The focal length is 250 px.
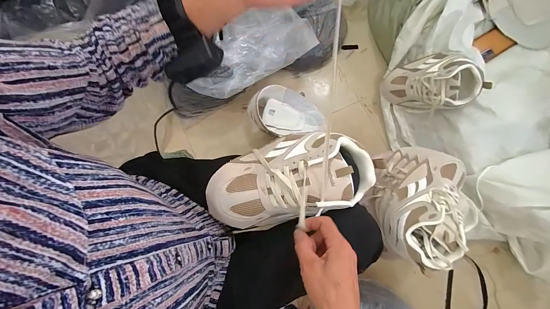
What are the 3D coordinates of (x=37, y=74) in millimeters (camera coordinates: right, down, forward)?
(-201, -67, 211)

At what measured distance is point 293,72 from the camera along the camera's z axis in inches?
35.80

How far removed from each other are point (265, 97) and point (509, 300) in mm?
1006

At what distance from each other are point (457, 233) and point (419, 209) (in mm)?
80

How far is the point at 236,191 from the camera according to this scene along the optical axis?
369mm

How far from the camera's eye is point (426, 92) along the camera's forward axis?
29.44 inches

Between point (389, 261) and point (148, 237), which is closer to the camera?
point (148, 237)

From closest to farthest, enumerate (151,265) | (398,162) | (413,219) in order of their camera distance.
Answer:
(151,265)
(413,219)
(398,162)

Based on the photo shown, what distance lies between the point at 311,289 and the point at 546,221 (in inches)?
29.91

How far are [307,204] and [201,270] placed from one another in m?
0.17

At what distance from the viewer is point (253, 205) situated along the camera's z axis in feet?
1.23

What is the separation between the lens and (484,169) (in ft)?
2.35

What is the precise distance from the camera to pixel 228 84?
28.92 inches

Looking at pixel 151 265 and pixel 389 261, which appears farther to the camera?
pixel 389 261

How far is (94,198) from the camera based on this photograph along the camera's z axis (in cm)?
19.3

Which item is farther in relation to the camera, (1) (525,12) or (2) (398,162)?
(1) (525,12)

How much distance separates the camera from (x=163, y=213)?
0.27 metres

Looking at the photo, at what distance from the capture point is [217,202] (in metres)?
0.37

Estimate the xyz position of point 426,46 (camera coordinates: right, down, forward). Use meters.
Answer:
(0.474, -0.337, 0.781)

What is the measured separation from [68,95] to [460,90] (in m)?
0.87

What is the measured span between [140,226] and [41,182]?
0.263 feet

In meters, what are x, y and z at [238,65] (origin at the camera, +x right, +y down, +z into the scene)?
(-0.105, -0.254, 0.712)

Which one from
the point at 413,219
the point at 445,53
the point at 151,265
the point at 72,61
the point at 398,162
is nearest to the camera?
the point at 151,265
